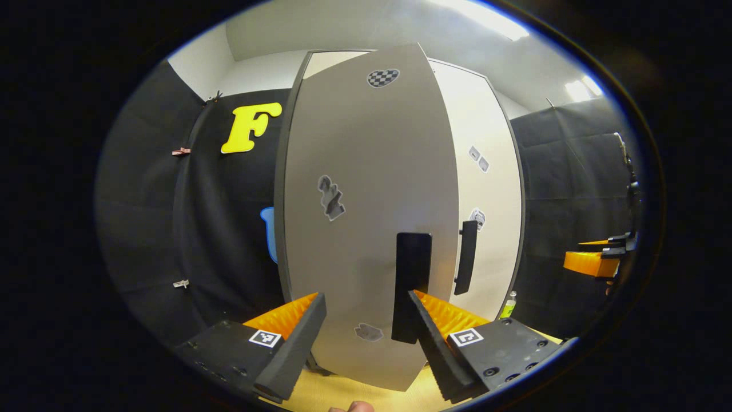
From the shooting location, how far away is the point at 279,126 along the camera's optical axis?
72.1 centimetres

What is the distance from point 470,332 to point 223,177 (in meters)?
0.933

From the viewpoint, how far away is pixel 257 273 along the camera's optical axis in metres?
0.687

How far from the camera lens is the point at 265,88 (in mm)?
678

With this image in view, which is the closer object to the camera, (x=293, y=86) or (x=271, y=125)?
(x=293, y=86)

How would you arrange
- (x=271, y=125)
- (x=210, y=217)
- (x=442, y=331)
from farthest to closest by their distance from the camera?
(x=271, y=125), (x=210, y=217), (x=442, y=331)

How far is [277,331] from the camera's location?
0.077 metres

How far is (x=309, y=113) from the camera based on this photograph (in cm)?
25.8

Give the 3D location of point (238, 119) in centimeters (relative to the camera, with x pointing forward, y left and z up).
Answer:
(64.4, 62.7, 50.0)

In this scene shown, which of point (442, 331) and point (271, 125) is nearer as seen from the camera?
point (442, 331)

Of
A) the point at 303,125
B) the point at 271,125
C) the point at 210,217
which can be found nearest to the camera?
the point at 303,125

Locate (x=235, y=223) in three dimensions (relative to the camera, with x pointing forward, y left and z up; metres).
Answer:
(0.664, 0.573, -0.075)

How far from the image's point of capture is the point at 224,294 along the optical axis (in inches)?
23.72

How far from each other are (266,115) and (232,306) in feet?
3.629

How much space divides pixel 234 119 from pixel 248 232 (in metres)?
0.643

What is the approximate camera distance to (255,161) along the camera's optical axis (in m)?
0.692

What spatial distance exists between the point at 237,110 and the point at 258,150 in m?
0.329

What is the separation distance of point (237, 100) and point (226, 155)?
1.247 ft

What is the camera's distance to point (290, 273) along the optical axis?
27.0cm

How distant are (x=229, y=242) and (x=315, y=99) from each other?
762mm

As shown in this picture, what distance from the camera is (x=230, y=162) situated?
2.123ft

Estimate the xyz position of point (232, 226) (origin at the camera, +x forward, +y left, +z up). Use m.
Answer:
(0.656, 0.590, -0.093)
